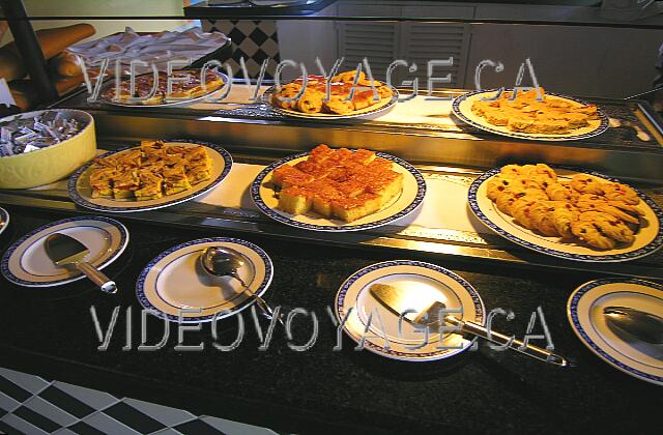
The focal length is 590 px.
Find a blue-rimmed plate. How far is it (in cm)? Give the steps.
Location: (329, 225)
Edge pixels: (253, 200), (423, 198)
Span in the image = √((423 − 253)² + (200 − 198)²) = 170 px
True span ≈ 26.0 cm
Distance = focal length × true span ÷ span in the image = 590 × 26.0 ÷ 170 = 90.2 cm
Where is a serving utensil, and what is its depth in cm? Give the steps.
Location: (469, 327)
Edge pixels: (370, 290), (567, 365)
Span in the image = √((567 − 370)² + (365 − 290)²) = 211 px
True span ≈ 25.9 cm
Distance = focal length × true span ÷ span in the image = 590 × 25.9 ÷ 211 = 72.4 cm
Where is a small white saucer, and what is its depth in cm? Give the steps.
Location: (408, 335)
Edge pixels: (335, 306), (484, 313)
Span in the image = √((484 − 335)² + (313 − 306)²) = 149 px
True span ≈ 19.0 cm
Distance = focal length × true span ÷ span in the image = 590 × 19.0 ÷ 149 = 75.2 cm
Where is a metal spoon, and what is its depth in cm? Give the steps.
Location: (230, 268)
Edge pixels: (207, 248), (282, 323)
Span in the image = √((282 − 207)² + (323 − 248)²) = 106 px
True span ≈ 14.6 cm
Distance = focal length × true span ÷ span in the image = 590 × 14.6 ÷ 106 = 81.3 cm
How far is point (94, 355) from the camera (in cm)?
73.8
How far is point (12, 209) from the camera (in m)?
0.996
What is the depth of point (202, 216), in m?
0.937
